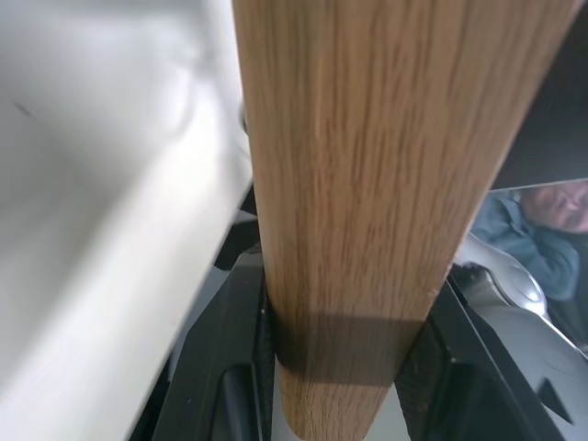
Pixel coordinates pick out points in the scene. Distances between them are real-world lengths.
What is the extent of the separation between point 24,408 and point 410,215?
185 mm

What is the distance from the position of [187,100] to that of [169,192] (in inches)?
3.56

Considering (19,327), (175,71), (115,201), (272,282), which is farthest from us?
(175,71)

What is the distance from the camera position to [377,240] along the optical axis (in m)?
0.052

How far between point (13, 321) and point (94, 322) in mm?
46

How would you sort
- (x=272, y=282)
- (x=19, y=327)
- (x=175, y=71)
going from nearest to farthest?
(x=272, y=282) < (x=19, y=327) < (x=175, y=71)

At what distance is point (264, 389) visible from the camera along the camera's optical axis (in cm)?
6.1

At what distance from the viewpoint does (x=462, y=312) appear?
0.065 meters

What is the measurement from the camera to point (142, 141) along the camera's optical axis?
24.8cm

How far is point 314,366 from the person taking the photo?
0.238 feet

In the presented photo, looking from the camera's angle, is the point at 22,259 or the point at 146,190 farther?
the point at 146,190

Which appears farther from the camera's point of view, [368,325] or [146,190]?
[146,190]

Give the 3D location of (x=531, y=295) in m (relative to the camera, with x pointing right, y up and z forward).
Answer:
(0.208, -0.064, 0.312)

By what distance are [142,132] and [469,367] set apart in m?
0.248

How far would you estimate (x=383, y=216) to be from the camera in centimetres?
5.0

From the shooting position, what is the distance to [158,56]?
0.272 meters

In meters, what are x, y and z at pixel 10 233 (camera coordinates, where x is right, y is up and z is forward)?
(-0.120, -0.005, 0.151)

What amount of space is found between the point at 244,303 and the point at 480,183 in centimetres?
4.3

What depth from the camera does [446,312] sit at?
0.064 meters

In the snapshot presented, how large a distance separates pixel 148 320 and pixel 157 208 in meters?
0.077

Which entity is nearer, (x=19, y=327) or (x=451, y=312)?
(x=451, y=312)

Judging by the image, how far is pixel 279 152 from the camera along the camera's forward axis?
1.87 inches

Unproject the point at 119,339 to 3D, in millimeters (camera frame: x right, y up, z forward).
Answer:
(-102, -69, 211)
